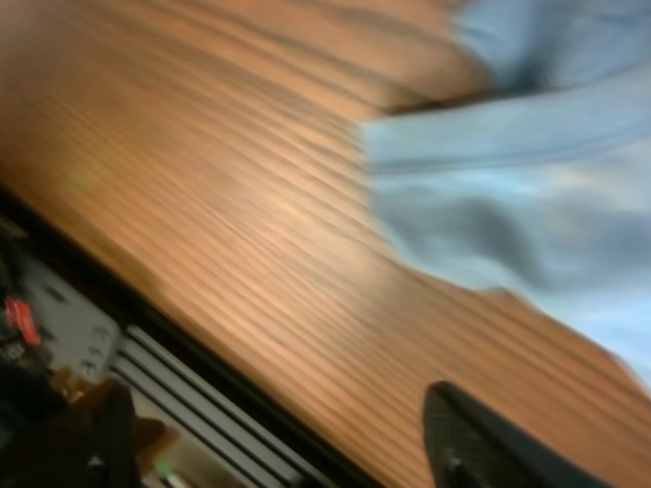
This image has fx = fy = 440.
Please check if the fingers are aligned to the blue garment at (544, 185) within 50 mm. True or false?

False

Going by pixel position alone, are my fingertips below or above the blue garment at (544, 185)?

Below

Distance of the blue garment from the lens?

148 mm

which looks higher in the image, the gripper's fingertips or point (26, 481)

The gripper's fingertips

